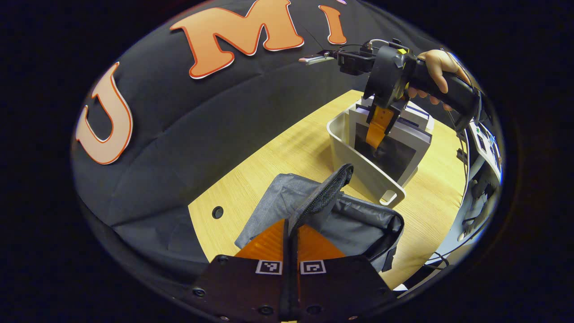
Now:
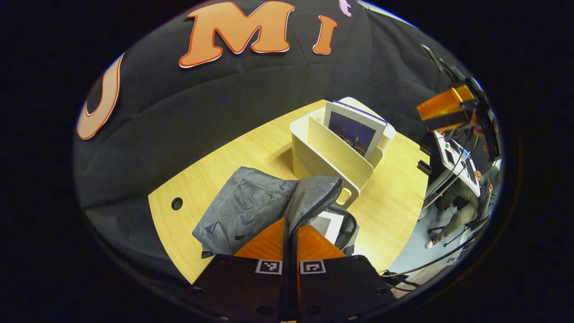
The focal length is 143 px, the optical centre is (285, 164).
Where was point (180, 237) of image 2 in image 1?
[222, 245]
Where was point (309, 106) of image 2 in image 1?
[340, 98]
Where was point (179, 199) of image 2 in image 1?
[219, 207]
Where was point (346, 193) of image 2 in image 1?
[391, 193]
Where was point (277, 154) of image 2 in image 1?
[316, 155]
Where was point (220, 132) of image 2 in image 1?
[254, 137]
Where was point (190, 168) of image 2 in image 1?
[227, 175]
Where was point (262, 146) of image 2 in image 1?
[298, 146]
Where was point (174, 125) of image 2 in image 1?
[203, 137]
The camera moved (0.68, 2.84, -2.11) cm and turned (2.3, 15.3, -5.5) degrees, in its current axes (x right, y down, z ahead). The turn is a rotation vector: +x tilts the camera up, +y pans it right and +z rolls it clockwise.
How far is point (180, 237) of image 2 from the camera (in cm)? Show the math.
Match in image 1: (222, 245)
Lens distortion: too large to triangulate
Estimated depth ≈ 32.2 cm
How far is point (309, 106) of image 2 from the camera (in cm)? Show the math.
Match in image 1: (340, 98)
Lens distortion: too large to triangulate
Estimated depth ≈ 80.5 cm
